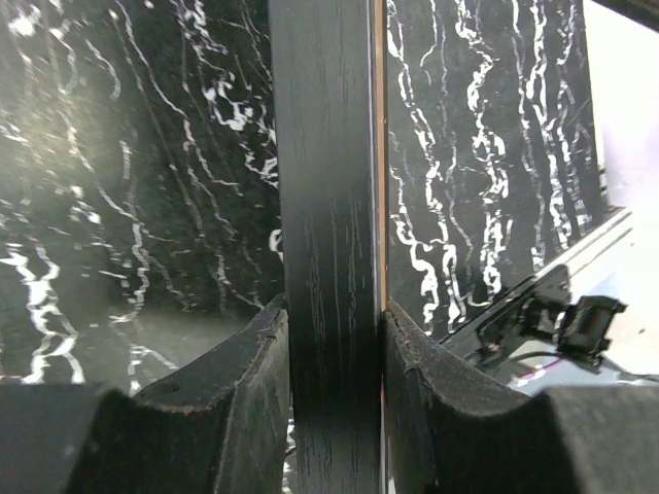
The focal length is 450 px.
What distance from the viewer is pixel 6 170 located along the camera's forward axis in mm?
302

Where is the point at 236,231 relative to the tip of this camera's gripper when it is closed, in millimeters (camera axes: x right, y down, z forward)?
(-83, -33, 241)

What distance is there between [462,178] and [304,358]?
0.443m

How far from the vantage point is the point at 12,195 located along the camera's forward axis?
30.6 cm

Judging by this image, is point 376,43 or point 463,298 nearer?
point 376,43

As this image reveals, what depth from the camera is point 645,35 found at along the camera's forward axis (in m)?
0.586

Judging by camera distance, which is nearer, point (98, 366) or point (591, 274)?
point (98, 366)

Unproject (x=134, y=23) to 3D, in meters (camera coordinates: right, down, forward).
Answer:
(-0.142, -0.163, 0.328)

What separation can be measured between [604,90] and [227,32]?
579 millimetres

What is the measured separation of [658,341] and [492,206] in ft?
0.755

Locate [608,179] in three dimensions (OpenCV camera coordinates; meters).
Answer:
(0.465, -0.112, 0.720)

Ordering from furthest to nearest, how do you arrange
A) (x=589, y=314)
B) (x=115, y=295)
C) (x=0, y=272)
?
(x=589, y=314)
(x=115, y=295)
(x=0, y=272)

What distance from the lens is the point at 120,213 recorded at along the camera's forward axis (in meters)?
0.342

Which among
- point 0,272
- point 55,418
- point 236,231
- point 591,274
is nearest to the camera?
point 55,418

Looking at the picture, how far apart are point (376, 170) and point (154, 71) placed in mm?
289

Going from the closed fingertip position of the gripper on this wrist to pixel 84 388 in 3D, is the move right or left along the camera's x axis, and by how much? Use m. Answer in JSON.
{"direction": "left", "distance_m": 0.022}

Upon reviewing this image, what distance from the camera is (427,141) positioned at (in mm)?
486

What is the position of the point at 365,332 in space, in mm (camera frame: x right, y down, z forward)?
(10, 24, 123)

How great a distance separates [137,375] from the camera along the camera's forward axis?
14.35 inches

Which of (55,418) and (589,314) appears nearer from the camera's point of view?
(55,418)

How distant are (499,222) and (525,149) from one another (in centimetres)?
10.3

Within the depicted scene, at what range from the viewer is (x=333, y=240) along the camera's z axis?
0.119 m

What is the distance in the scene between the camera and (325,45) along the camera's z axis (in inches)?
4.42

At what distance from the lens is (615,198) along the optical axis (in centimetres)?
73.0

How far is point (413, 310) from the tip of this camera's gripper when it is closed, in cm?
37.9

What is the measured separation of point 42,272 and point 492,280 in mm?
492

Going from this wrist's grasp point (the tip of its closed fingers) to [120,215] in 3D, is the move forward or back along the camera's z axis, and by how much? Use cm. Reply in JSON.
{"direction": "forward", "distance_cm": 19.3}
